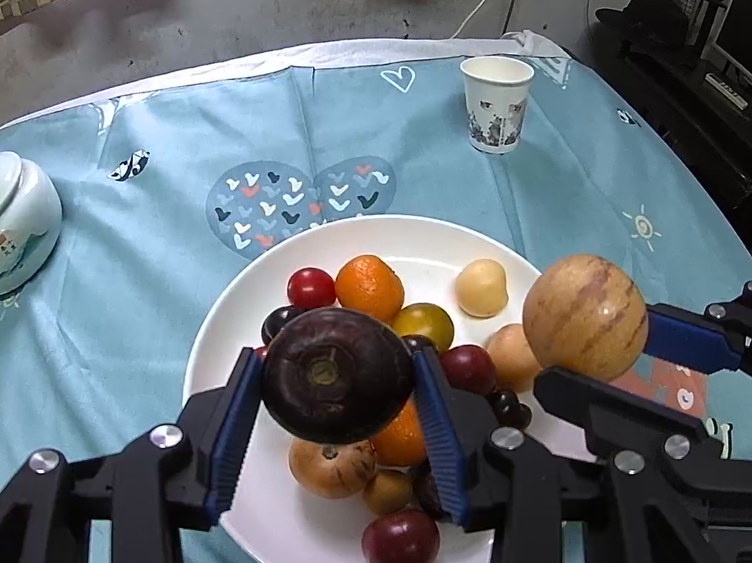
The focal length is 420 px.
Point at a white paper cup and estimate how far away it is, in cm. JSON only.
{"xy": [497, 81], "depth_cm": 33.3}
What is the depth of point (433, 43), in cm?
51.6
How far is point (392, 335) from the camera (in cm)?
12.0
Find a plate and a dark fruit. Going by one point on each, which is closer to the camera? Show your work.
Plate: pixel (306, 537), depth ≈ 19.4 cm
Dark fruit: pixel (336, 370), depth ≈ 11.0 cm
Compare the depths: 11.0 < 19.4
Closer: dark fruit
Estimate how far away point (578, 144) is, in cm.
39.6
